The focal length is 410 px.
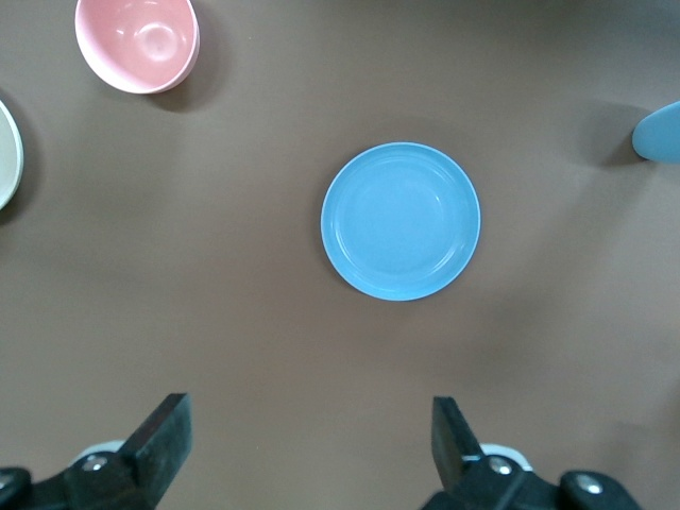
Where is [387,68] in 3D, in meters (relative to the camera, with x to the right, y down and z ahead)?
(0.055, -0.233, 0.506)

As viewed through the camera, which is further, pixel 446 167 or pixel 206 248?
pixel 206 248

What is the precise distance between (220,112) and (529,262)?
0.447 m

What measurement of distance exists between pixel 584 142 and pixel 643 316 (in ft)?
0.817

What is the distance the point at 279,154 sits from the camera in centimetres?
52.6

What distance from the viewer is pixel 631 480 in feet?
1.948

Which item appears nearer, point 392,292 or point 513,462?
point 513,462

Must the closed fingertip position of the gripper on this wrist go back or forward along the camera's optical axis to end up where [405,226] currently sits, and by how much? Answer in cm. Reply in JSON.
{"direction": "forward", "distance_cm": 36.9}

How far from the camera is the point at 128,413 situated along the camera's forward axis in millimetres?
594

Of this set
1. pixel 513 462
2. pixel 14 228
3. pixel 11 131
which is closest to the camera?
pixel 513 462

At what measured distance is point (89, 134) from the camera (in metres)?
0.527

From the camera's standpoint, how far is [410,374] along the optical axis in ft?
1.879

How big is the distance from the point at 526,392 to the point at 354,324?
0.261 metres

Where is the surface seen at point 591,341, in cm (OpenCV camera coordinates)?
(34.1, 11.6, 55.9)

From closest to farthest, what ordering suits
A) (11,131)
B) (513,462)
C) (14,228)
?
(513,462) → (11,131) → (14,228)

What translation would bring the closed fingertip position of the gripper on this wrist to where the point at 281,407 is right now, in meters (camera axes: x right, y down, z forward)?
(-0.077, 0.156, 0.422)

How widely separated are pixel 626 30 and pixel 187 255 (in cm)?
61.7

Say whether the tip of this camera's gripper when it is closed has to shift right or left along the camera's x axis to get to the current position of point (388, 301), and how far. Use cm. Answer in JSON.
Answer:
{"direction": "right", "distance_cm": 7.2}

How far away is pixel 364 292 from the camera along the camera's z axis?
0.537 m

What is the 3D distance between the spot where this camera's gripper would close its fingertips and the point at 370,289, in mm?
379

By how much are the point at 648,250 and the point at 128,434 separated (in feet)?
2.528

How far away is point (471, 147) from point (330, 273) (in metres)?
0.243

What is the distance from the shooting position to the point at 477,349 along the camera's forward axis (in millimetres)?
564

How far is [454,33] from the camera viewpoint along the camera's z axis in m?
0.497

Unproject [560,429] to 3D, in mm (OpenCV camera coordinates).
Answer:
(311, 247, 582)

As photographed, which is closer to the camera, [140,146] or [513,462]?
[513,462]

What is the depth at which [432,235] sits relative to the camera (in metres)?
0.534
